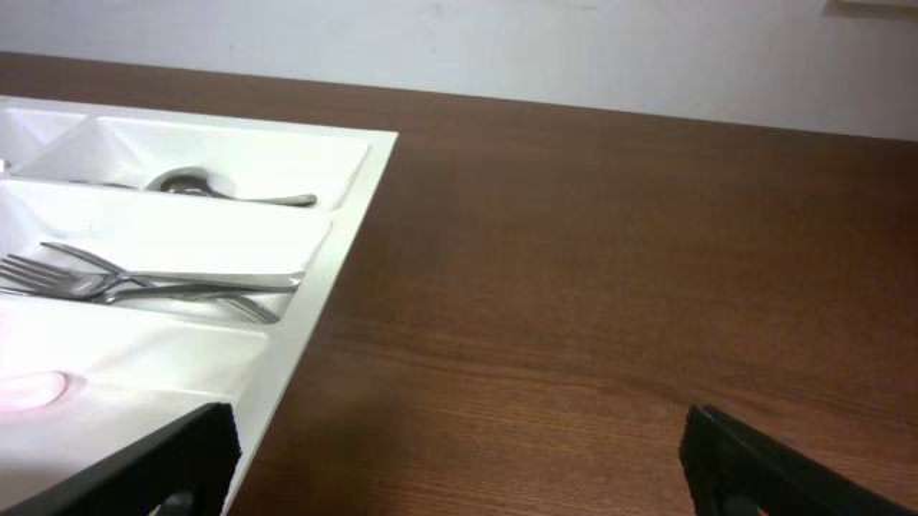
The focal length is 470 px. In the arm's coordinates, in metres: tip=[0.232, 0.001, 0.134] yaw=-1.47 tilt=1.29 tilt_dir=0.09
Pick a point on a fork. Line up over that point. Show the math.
Fork: at (72, 284)
Spot straight below the gripper: below the image
Offset right in the image ≈ -0.250 m
Offset up in the image ≈ 0.170 m
Image right, in the arm's axes = (cos(yaw), sin(yaw)) = (cos(-1.47), sin(-1.47)) = (0.101, -0.995)
Image up, in the arm's axes = (-sin(yaw), cos(yaw)) = (0.995, 0.101)
Move = offset right × image right + offset up × image up = -0.250 × (0.101, -0.995) + 0.170 × (0.995, 0.101) = (0.144, 0.266) m
New position = tip + move = (0.232, 0.001) + (0.144, 0.266) = (0.376, 0.267) m
Length of the move = √(0.144² + 0.266²) = 0.302 m
Already lined up (within 0.02 m)? 0.302 ≥ 0.02, so no
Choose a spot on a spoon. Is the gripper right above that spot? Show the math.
Spoon: at (182, 181)
Spot straight below the gripper: below the image
Offset right in the image ≈ -0.226 m
Offset up in the image ≈ 0.287 m
Image right, in the arm's axes = (cos(yaw), sin(yaw)) = (cos(-1.47), sin(-1.47)) = (0.101, -0.995)
Image up, in the arm's axes = (-sin(yaw), cos(yaw)) = (0.995, 0.101)
Move = offset right × image right + offset up × image up = -0.226 × (0.101, -0.995) + 0.287 × (0.995, 0.101) = (0.263, 0.254) m
New position = tip + move = (0.232, 0.001) + (0.263, 0.254) = (0.495, 0.255) m
Length of the move = √(0.263² + 0.254²) = 0.366 m
Lined up (within 0.02 m)? 0.366 ≥ 0.02, so no
